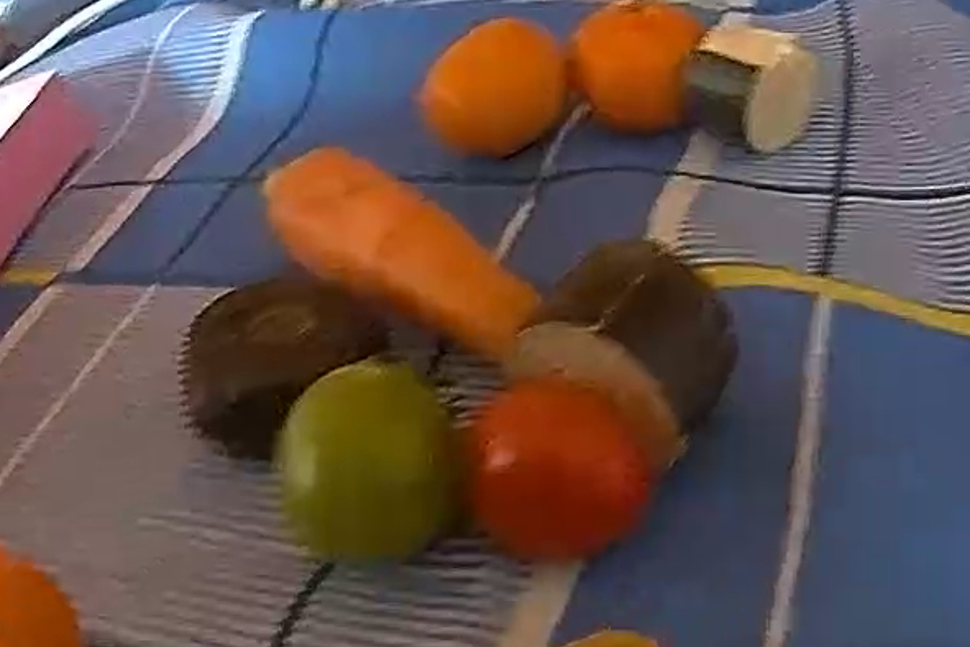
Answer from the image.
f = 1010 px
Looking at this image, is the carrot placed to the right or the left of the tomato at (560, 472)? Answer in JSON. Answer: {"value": "left"}
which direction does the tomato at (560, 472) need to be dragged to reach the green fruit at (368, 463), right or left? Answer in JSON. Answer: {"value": "left"}
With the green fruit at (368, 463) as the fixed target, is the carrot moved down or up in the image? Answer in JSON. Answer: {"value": "down"}
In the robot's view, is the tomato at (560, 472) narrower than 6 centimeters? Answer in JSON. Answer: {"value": true}
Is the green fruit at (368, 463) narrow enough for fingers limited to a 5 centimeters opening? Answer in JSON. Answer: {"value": true}
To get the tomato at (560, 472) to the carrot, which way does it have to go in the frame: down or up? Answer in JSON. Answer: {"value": "up"}
